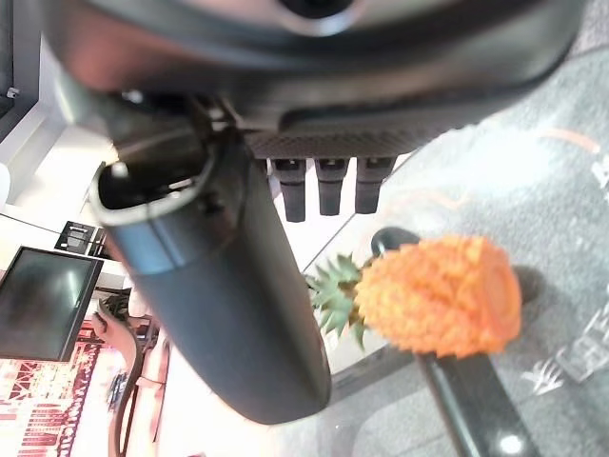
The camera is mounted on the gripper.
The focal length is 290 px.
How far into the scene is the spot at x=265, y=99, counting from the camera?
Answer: Somewhere near 5.2 cm.
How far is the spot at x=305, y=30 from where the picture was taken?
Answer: That's 4.3 cm.
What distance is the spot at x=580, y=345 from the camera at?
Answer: Around 18.6 cm.
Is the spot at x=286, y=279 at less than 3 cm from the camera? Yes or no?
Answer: No.
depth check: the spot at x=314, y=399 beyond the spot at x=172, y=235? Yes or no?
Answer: Yes.
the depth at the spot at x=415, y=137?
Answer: The depth is 6.8 cm.
